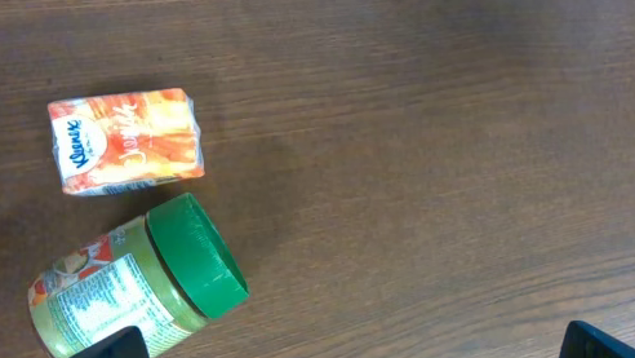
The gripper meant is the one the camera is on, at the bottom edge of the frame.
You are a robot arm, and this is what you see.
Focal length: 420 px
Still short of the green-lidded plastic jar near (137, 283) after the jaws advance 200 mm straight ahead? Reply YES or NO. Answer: NO
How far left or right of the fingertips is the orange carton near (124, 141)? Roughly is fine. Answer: 132 mm to the left
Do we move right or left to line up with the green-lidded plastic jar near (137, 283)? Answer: Left
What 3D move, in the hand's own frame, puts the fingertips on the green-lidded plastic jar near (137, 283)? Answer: 98 mm to the left, 45 mm down, 81 mm forward
